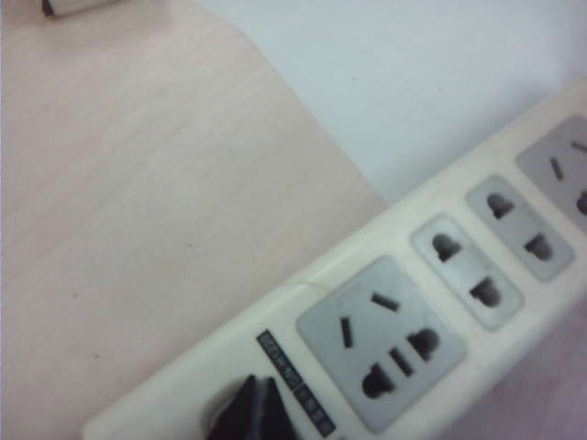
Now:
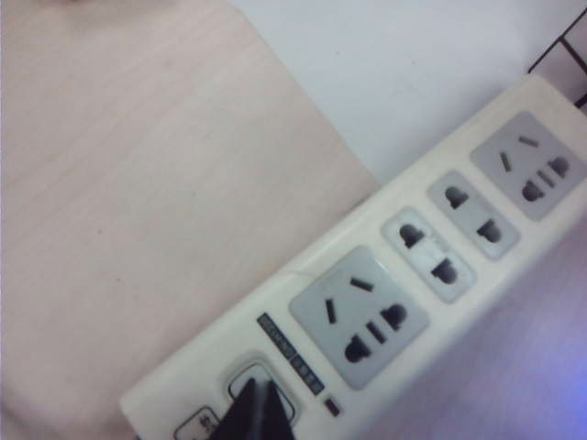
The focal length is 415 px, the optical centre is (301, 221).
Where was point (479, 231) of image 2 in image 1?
[527, 246]
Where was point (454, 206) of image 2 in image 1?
[497, 216]
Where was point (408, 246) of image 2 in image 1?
[442, 259]
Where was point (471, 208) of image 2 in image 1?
[518, 219]
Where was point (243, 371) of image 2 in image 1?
hidden
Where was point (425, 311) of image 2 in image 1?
[461, 339]
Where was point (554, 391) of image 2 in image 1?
out of view
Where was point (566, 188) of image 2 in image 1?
out of view
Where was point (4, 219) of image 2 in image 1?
out of view
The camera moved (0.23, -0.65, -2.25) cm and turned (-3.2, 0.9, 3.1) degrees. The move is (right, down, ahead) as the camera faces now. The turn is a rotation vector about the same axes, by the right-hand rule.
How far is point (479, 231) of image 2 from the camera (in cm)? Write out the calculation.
Same point in image 1: (527, 246)
Lens distortion: small
Without the rotation = (527, 246) rotated by (3.2, -0.9, -3.1) degrees = (519, 211)
Parallax in x = 519 - 479 = 40 px
Pixels from centre = 519 - 301 = 218 px
Depth = (focal length * move right - pixels from centre * move ahead) / parallax = (415 * 0.23 - 218 * (-2.25)) / 40 = (95.45 - (-490.5)) / 40 = 585.95 / 40 = 14.6 cm
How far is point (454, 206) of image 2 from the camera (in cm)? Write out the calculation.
Same point in image 1: (497, 216)
Lens distortion: small
Without the rotation = (497, 216) rotated by (3.2, -0.9, -3.1) degrees = (488, 183)
Parallax in x = 488 - 454 = 34 px
Pixels from centre = 488 - 301 = 187 px
Depth = (focal length * move right - pixels from centre * move ahead) / parallax = (415 * 0.23 - 187 * (-2.25)) / 34 = (95.45 - (-420.75)) / 34 = 516.2 / 34 = 15.2 cm
